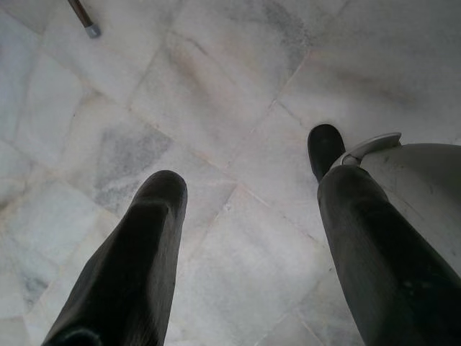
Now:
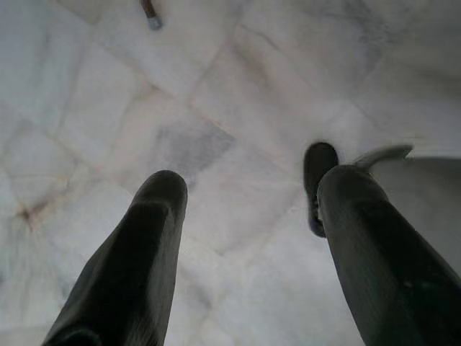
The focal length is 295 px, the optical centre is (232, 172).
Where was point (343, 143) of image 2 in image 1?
[271, 142]
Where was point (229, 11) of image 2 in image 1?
[161, 19]
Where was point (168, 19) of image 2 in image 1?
[106, 28]
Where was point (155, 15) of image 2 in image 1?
[91, 24]
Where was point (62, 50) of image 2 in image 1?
[13, 59]
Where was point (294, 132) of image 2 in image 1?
[225, 132]
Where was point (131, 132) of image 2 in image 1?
[79, 135]
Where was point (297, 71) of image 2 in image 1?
[225, 75]
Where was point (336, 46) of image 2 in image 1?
[261, 49]
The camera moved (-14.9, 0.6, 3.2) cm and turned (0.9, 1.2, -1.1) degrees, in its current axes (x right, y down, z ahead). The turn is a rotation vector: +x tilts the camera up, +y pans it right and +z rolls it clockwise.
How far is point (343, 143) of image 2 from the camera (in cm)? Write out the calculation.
Match in image 1: (271, 142)
Lens distortion: small
With the camera's turn undone = (271, 142) rotated by (-0.9, -1.2, 1.1) degrees = (265, 147)
Parallax in x = 265 - 343 = -78 px
Pixels from centre = 265 - 232 = 33 px
Depth = (focal length * move right - pixels from centre * move ahead) / parallax = (295 * (-14.9) - 33 * 3.2) / (-78) = (-4395.5 - 105.6) / (-78) = -4501.1 / (-78) = 57.7 cm
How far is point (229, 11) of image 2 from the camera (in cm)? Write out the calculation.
Match in image 1: (161, 19)
Lens distortion: small
With the camera's turn undone = (161, 19) rotated by (-0.9, -1.2, 1.1) degrees = (158, 23)
Parallax in x = 158 - 229 = -71 px
Pixels from centre = 158 - 232 = -74 px
Depth = (focal length * move right - pixels from centre * move ahead) / parallax = (295 * (-14.9) - (-74) * 3.2) / (-71) = (-4395.5 - (-236.8)) / (-71) = -4158.7 / (-71) = 58.6 cm
